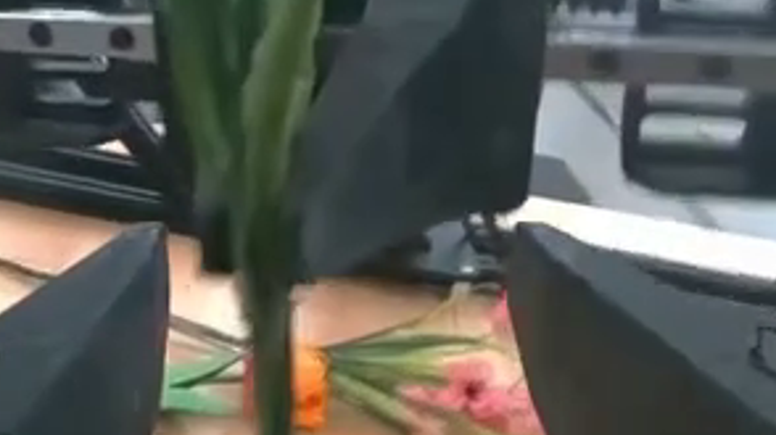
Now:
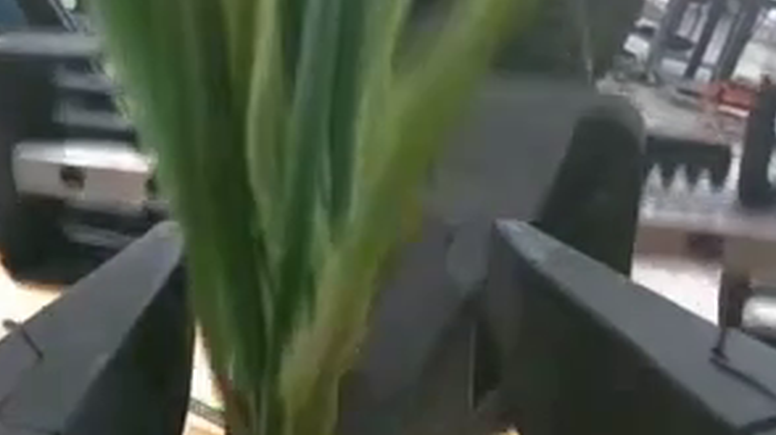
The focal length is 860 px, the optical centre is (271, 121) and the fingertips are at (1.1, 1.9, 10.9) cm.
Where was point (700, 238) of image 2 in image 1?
[600, 57]
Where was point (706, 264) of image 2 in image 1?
[607, 83]
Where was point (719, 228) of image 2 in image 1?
[615, 45]
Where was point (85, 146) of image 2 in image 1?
[51, 9]
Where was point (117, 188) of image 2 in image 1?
[83, 41]
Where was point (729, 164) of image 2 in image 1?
out of view
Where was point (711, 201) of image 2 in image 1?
[609, 25]
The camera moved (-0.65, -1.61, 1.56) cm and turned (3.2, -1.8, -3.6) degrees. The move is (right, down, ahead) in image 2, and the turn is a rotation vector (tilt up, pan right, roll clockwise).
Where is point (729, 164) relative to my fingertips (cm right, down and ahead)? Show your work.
In image 1: out of view, so can't triangulate
Depth by eye ≈ 15.0 cm
Right of the camera = (x - centre x) × depth / focal length = (729 - 271) × 15.0 / 860 = 8.0 cm
Down from the camera = (y - centre y) × depth / focal length = (164 - 121) × 15.0 / 860 = 0.8 cm
From the fingertips = (right, down, depth) - fingertips = (8.0, 0.8, 15.0) - (1.1, 1.9, 10.9) = (6.9, -1.1, 4.1) cm
Between the fingers? no
